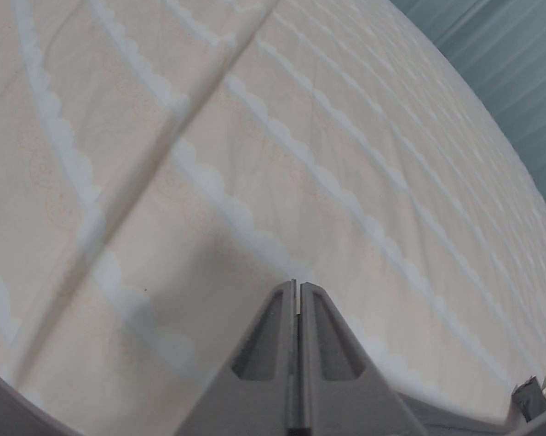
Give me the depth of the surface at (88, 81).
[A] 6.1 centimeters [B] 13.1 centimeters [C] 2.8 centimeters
[B] 13.1 centimeters
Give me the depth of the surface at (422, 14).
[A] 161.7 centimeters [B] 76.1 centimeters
[B] 76.1 centimeters
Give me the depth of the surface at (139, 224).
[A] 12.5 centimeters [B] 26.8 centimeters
[A] 12.5 centimeters
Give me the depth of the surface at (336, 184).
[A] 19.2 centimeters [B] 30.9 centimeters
[A] 19.2 centimeters
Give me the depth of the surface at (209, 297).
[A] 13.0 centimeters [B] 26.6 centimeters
[A] 13.0 centimeters
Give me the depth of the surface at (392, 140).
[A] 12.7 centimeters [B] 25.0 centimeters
[B] 25.0 centimeters
